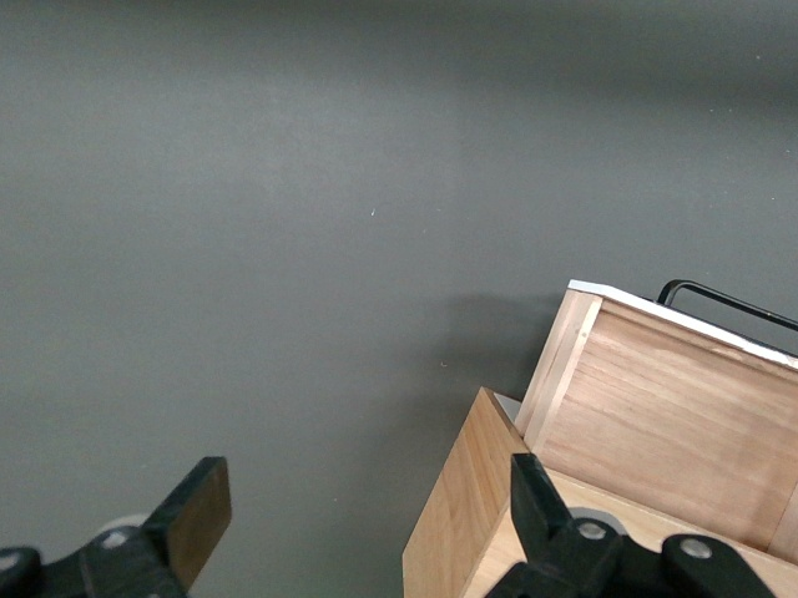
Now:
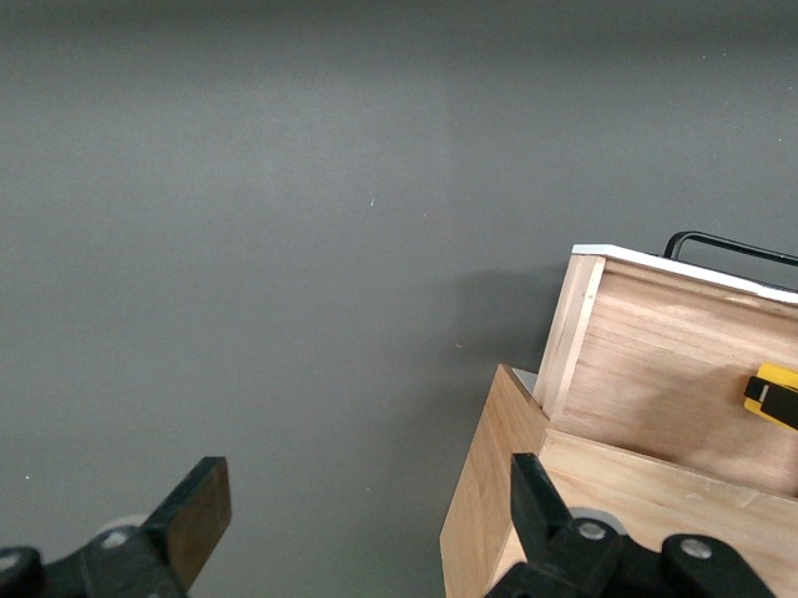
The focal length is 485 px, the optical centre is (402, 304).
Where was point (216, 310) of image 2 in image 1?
[200, 303]
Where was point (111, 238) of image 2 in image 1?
[98, 217]
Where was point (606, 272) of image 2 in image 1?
[601, 311]
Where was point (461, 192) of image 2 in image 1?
[463, 212]
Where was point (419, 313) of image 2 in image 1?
[407, 328]
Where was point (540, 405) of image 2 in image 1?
[521, 435]
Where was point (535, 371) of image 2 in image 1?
[517, 399]
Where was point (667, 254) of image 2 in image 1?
[661, 300]
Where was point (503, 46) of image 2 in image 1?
[520, 74]
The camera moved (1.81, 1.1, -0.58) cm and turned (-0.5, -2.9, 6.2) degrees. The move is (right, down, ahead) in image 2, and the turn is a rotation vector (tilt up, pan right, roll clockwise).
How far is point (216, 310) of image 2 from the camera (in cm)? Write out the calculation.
In image 1: (200, 303)
Lens distortion: small
Corrected for the turn = (200, 303) rotated by (0.5, 2.9, -6.2) degrees = (229, 319)
Parallax in x = 229 - 216 = 13 px
Pixels from centre = 229 - 402 = -173 px
Depth = (focal length * move right - pixels from centre * move ahead) / parallax = (485 * 1.81 - (-173) * (-0.58)) / 13 = (877.85 - 100.34) / 13 = 777.51 / 13 = 59.8 cm
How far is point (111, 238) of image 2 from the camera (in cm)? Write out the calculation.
In image 1: (98, 217)
Lens distortion: small
Corrected for the turn = (98, 217) rotated by (0.5, 2.9, -6.2) degrees = (123, 246)
Parallax in x = 123 - 111 = 12 px
Pixels from centre = 123 - 402 = -279 px
Depth = (focal length * move right - pixels from centre * move ahead) / parallax = (485 * 1.81 - (-279) * (-0.58)) / 12 = (877.85 - 161.82) / 12 = 716.03 / 12 = 59.7 cm
